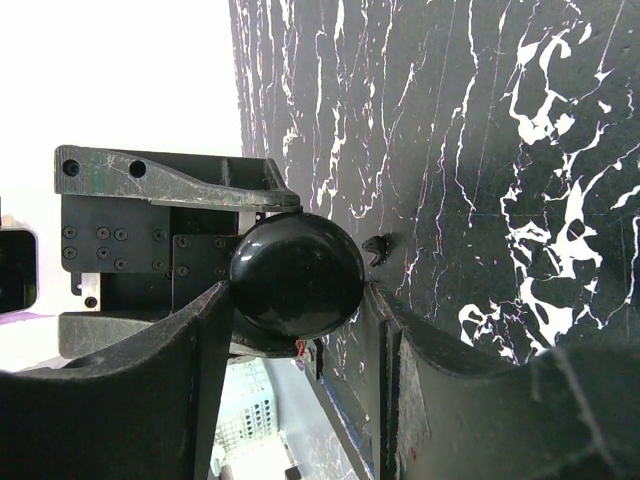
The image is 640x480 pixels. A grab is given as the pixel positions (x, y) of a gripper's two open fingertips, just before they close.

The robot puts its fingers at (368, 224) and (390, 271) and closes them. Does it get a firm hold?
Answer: Yes

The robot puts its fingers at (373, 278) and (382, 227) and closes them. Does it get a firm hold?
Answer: Yes

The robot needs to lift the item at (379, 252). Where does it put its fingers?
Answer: [[375, 224], [383, 276]]

